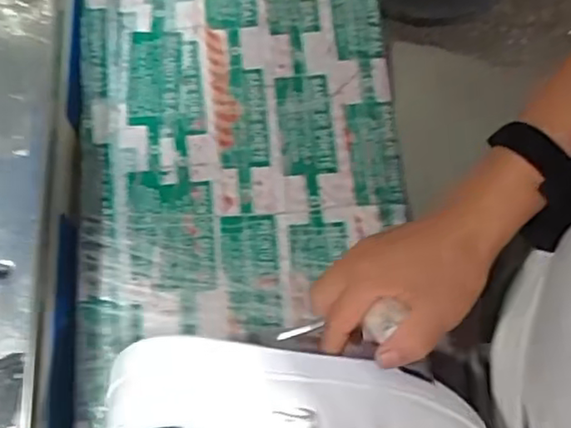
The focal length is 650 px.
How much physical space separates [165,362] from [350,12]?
1.423ft

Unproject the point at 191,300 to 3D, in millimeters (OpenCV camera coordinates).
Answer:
(-89, 81, 596)

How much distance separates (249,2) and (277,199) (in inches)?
8.78

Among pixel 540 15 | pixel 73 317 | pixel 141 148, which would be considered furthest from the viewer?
pixel 540 15

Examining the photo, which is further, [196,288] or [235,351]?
[196,288]

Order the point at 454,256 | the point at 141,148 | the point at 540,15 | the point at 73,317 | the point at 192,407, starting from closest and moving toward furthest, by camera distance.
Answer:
the point at 192,407, the point at 454,256, the point at 73,317, the point at 141,148, the point at 540,15

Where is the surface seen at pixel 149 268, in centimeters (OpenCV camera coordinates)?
(-12.9, 5.2, 59.9)

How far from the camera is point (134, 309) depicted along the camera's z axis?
1.931 feet

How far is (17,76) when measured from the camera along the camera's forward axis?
1.874 feet

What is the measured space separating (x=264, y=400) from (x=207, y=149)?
28.8cm

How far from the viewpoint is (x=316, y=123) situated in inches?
26.07

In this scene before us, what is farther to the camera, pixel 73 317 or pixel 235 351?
pixel 73 317

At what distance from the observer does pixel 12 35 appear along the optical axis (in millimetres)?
580

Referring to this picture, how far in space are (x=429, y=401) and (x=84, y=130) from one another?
0.408m

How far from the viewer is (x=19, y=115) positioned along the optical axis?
0.557 m

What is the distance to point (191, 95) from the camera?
66.0 cm

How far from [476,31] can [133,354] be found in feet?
4.233

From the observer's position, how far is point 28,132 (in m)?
0.554

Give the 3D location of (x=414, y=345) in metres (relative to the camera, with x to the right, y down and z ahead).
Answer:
(0.086, 0.090, 0.460)

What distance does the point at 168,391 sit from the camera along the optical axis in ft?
1.430

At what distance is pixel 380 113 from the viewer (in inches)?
26.32

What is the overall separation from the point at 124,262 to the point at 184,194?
0.088m

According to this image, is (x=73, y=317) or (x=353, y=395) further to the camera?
(x=73, y=317)
